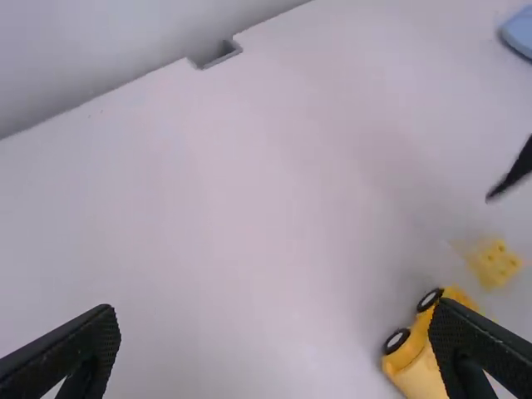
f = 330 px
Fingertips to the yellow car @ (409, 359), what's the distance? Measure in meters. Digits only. 0.190
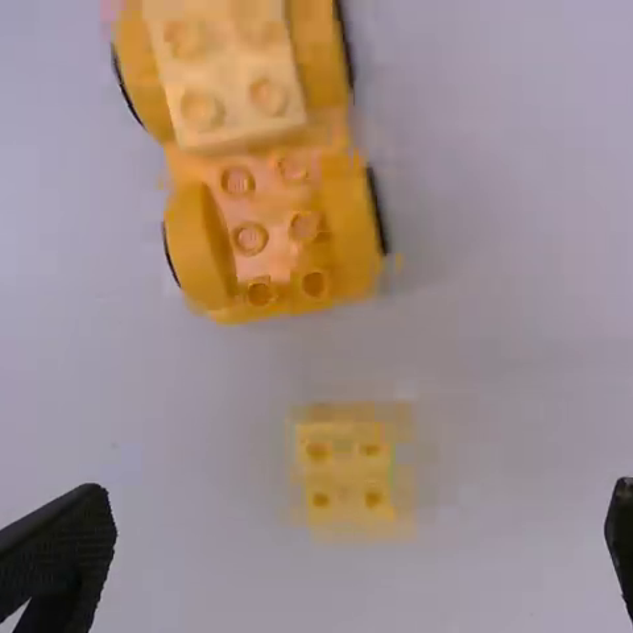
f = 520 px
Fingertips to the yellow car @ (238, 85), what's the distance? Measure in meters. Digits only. 0.093
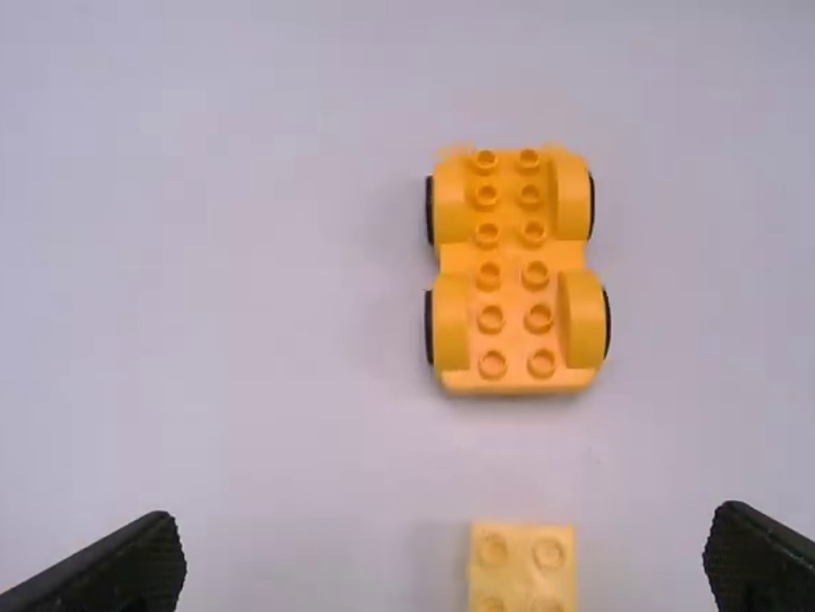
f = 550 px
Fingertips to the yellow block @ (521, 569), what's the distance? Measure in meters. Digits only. 0.077
